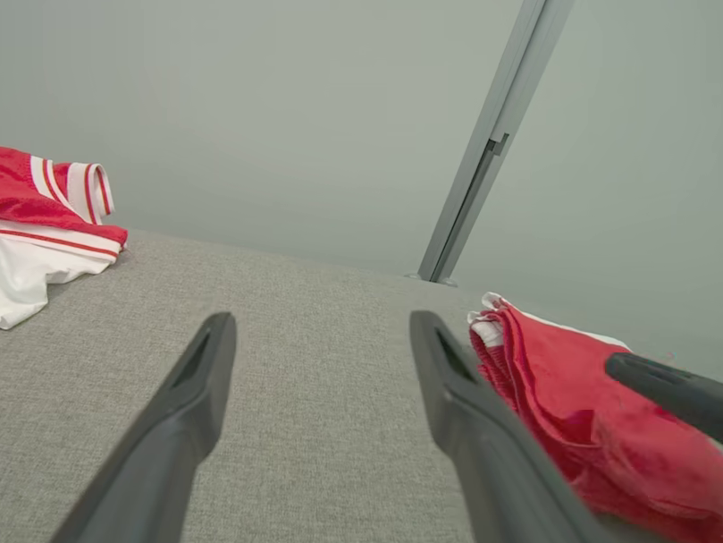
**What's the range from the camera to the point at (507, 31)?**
63.9cm.

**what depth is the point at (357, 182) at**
71.4cm.

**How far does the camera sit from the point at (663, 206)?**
79.5cm.

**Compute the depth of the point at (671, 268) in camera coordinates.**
86.0cm.

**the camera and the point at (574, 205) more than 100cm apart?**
No.

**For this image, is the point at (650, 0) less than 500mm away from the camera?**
No.

